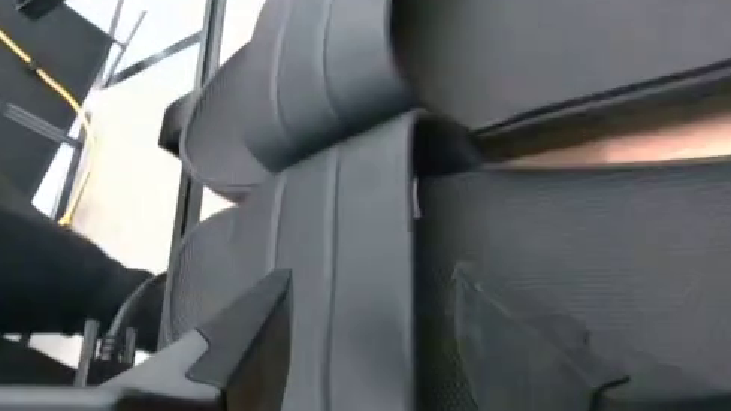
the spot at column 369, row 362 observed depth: 13.1 cm.
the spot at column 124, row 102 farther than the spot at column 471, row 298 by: 198.1 cm.
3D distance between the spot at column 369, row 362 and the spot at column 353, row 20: 11.5 cm.
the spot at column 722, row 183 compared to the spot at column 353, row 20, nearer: The spot at column 722, row 183.
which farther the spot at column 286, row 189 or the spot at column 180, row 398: The spot at column 286, row 189.
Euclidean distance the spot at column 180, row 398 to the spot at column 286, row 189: 13.4 cm.
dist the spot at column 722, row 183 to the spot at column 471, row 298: 7.8 cm.
